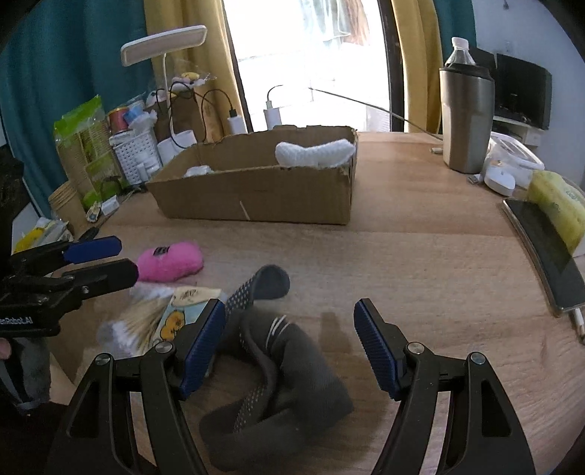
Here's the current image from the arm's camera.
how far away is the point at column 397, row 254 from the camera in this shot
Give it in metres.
roughly 0.184 metres
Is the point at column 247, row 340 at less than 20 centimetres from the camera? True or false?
true
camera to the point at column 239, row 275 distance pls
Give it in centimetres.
roughly 19.9 centimetres
